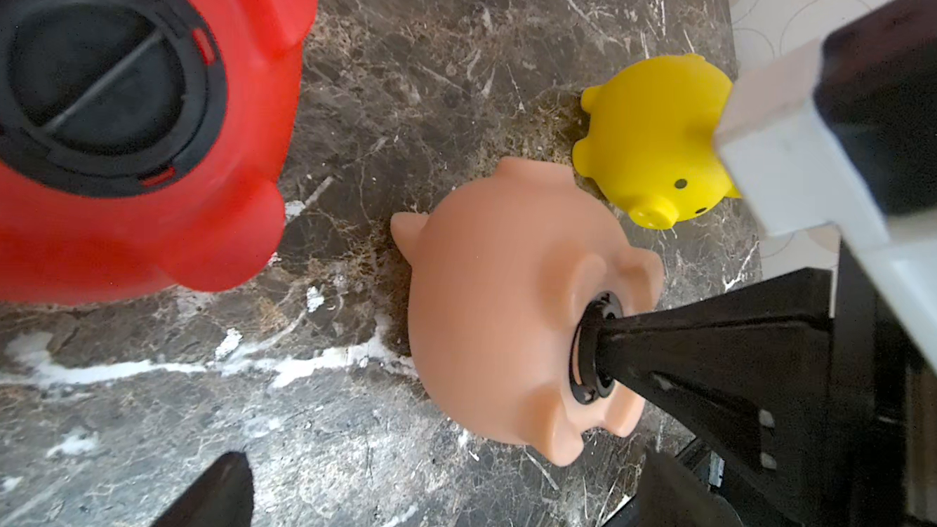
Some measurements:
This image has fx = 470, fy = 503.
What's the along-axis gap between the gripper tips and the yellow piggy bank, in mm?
roughly 236 millimeters
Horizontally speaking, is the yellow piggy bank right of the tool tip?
yes
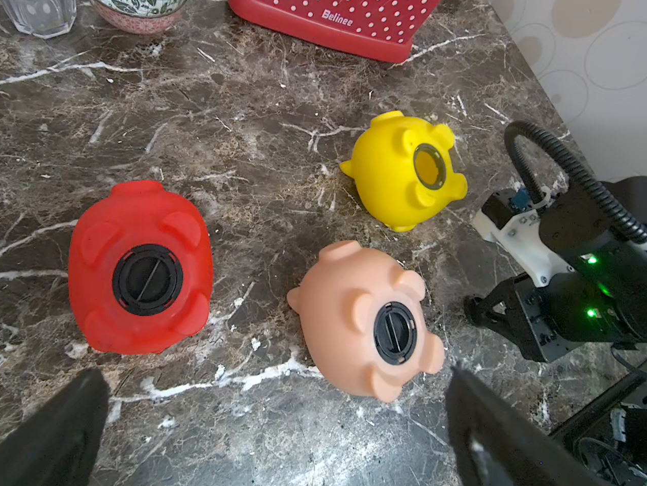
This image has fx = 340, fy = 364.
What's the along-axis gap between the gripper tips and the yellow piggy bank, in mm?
roughly 252 millimeters
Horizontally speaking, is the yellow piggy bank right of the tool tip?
yes
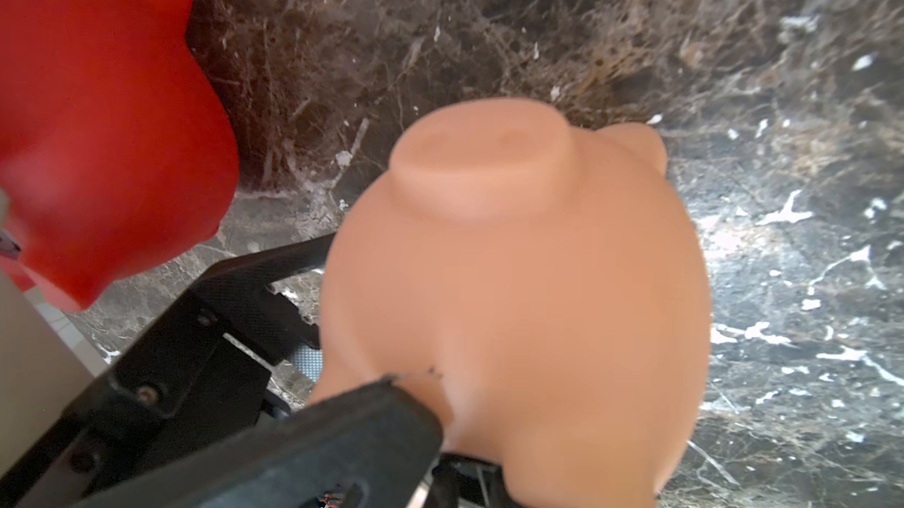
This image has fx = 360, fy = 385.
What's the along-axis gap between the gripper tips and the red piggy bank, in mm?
roughly 57 millimeters
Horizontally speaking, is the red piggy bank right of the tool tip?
no
